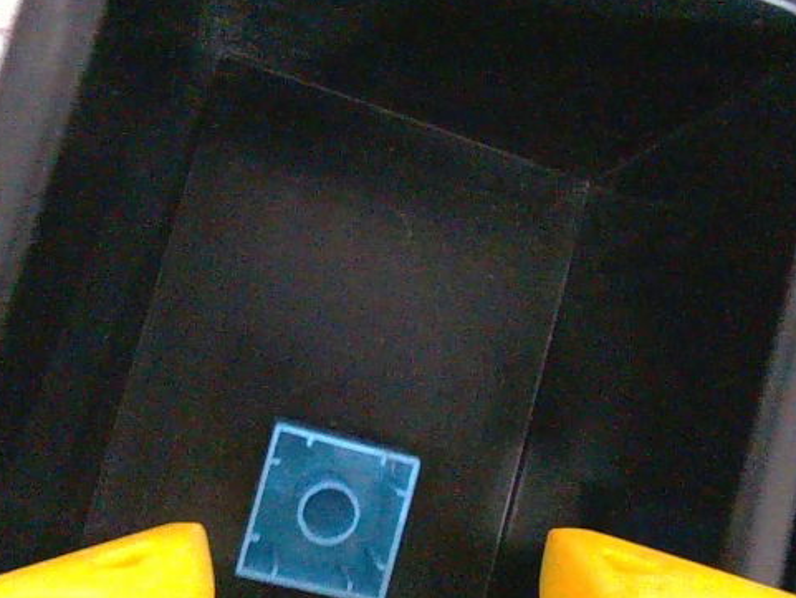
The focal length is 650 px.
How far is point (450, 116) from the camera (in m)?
0.156
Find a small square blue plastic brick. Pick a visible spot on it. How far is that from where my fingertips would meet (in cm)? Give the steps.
Where the fingertips would meet: at (378, 562), depth ≈ 9.5 cm
Small square blue plastic brick: at (331, 504), depth ≈ 13.6 cm
Ahead = object depth - fingertip depth = 13.6 - 9.5 = 4.1 cm
Right of the fingertips ≈ -0.9 cm
Down from the fingertips ≈ 0.1 cm
Straight-line distance = √(ahead² + right² + down²) = √(4.1² + (-0.9)² + 0.1²) = 4.2 cm
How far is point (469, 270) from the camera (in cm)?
16.4
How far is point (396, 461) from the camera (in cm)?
13.7
